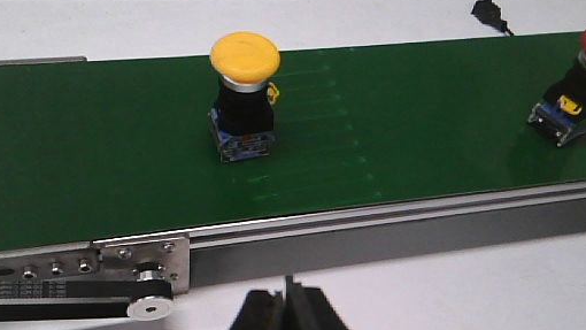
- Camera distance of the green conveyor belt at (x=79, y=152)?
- It's about 34.8 cm away.
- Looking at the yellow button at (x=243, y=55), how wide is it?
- 3.8 cm or so.
